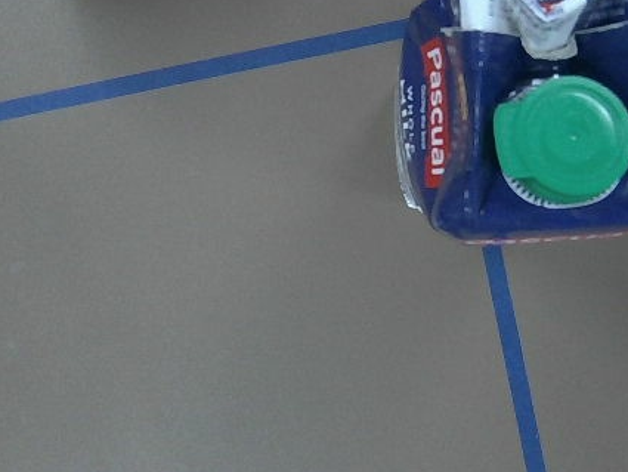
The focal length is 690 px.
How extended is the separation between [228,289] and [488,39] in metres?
0.24

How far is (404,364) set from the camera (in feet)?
1.20

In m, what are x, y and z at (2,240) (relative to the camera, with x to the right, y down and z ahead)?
(-0.168, 0.002, 0.388)

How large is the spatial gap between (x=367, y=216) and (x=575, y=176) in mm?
204

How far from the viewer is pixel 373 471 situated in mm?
372

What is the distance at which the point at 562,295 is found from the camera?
13.95 inches

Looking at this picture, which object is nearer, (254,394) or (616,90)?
(616,90)

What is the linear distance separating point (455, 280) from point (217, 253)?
12.7 centimetres

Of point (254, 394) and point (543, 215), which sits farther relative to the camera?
point (254, 394)

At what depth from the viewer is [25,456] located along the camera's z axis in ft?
1.29

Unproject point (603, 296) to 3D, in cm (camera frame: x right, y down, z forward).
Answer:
(15.2, 3.2, 35.2)

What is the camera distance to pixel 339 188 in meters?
0.36

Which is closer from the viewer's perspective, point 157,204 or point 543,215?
point 543,215

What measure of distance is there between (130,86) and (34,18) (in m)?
0.06

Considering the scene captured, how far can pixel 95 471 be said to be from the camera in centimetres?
39.0

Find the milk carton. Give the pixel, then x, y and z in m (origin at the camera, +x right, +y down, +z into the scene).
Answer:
(551, 142), at (0.058, -0.023, 0.163)

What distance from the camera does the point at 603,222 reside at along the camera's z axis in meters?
0.17

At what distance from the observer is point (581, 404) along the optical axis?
1.171ft
